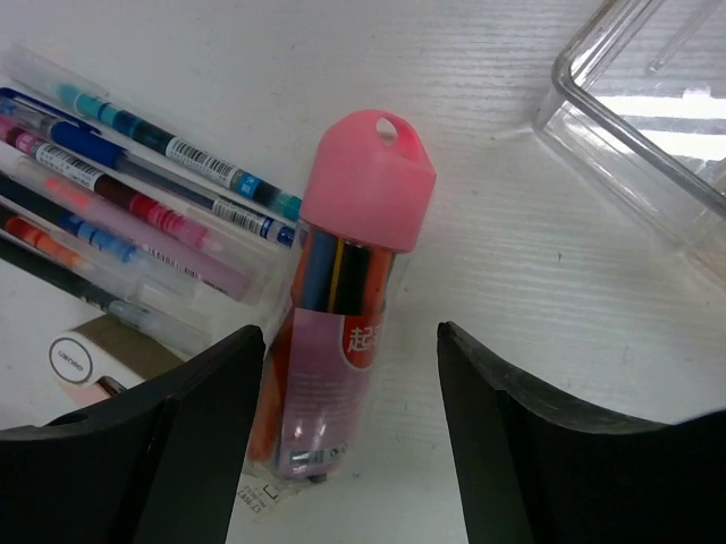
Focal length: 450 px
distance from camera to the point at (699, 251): 0.163 m
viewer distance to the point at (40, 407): 0.224 m
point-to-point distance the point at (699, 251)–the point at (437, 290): 0.097 m
